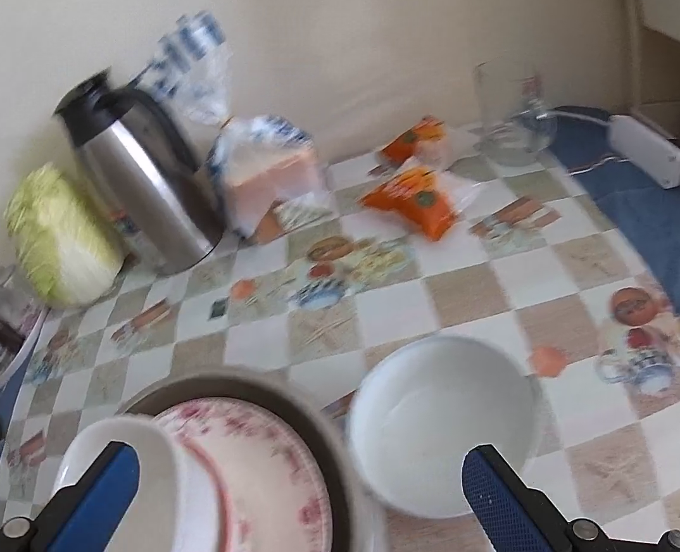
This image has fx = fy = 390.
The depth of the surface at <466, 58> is 18.5 in.
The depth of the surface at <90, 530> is 2.5 in.
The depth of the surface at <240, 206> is 16.0 in.
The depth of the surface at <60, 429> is 13.9 in.
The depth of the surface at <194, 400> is 10.1 in.
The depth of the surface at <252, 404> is 9.7 in.
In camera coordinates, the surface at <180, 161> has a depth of 15.4 in.
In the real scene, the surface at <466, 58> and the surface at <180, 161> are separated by 16.0 in, point to point.
